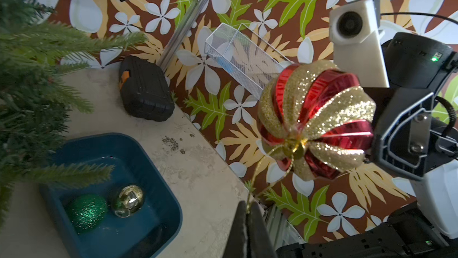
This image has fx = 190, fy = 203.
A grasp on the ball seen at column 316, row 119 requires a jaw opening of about 6.6 centimetres.
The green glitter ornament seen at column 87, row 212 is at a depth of 29.1 centimetres.
